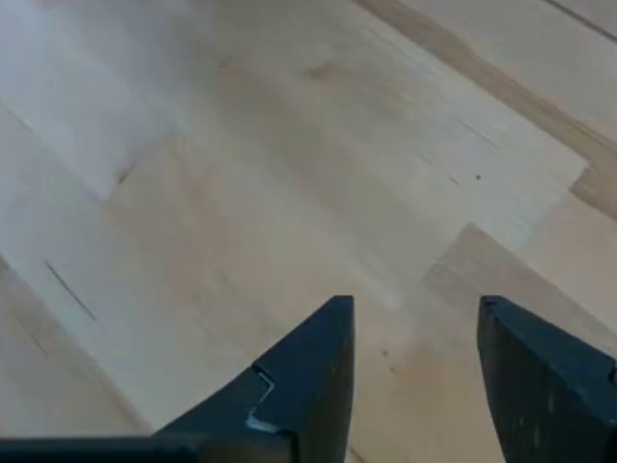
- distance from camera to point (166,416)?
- 21.2 cm
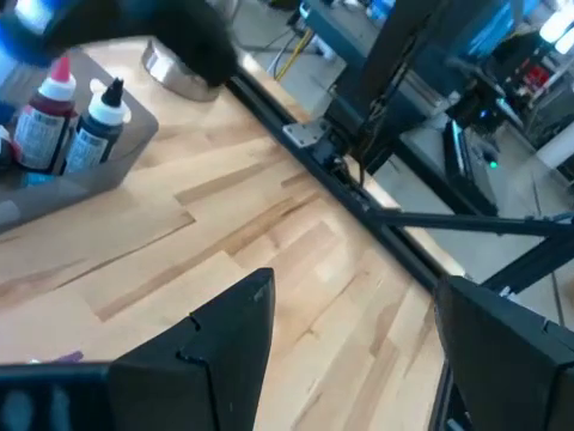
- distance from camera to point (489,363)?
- 7.4 cm
